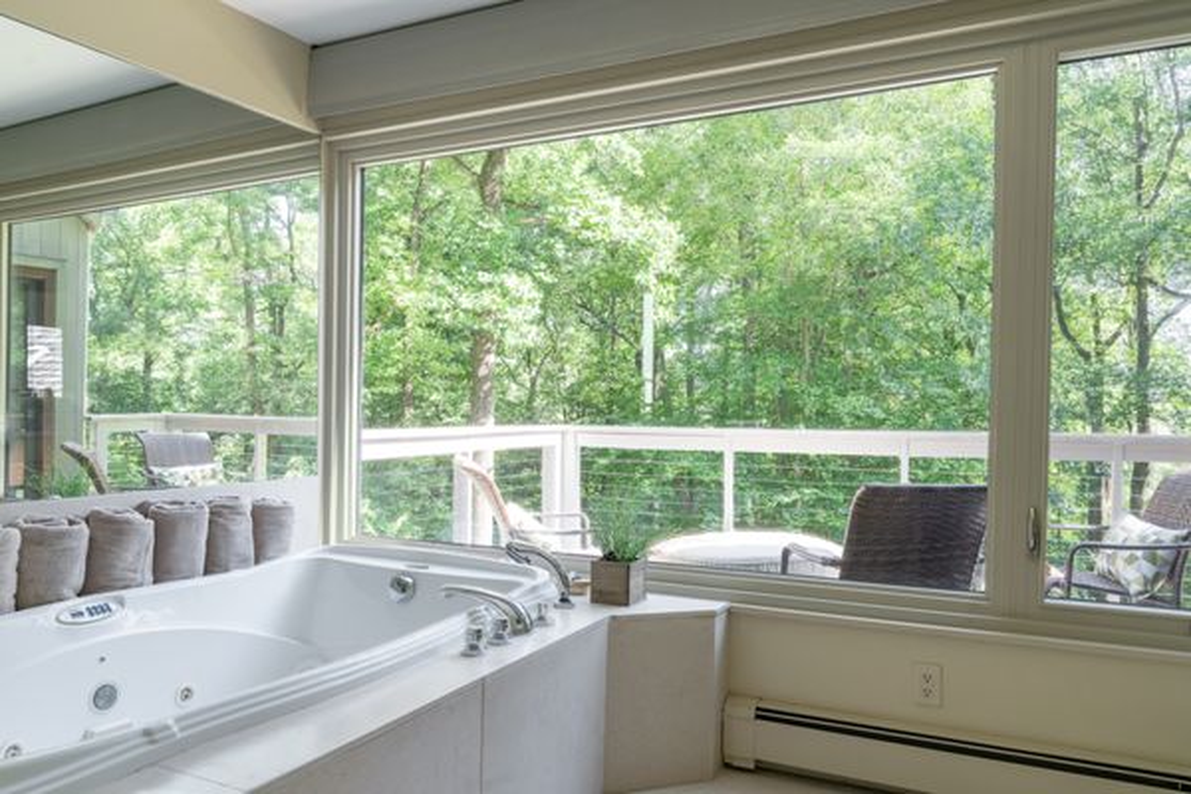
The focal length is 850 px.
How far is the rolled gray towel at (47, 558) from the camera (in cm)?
231.2
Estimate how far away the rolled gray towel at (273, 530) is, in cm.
306.4
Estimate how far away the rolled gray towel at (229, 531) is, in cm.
287.1
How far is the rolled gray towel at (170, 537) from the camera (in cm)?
268.6
